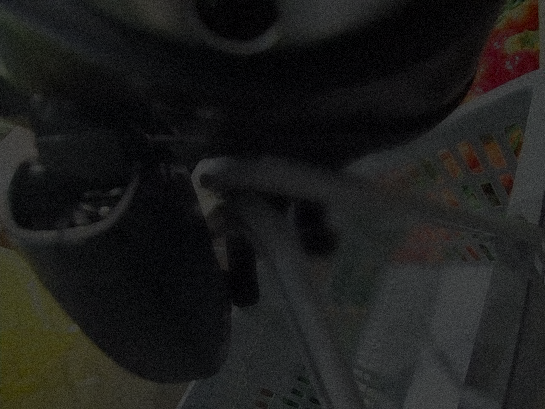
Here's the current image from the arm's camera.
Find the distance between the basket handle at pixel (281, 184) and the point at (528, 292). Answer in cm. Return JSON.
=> {"result_cm": 12.0}
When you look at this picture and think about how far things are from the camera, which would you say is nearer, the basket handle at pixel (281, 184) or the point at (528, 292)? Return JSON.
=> {"result": "basket handle at pixel (281, 184)"}
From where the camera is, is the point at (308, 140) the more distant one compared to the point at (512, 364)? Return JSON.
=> {"result": false}
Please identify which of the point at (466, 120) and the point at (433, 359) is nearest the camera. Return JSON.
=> {"result": "point at (466, 120)"}
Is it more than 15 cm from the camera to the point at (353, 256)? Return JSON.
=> {"result": true}
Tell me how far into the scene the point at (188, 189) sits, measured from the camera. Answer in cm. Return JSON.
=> {"result_cm": 6.0}
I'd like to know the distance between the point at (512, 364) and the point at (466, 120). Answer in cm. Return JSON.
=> {"result_cm": 17.5}
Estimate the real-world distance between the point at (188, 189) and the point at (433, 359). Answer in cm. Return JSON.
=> {"result_cm": 33.3}
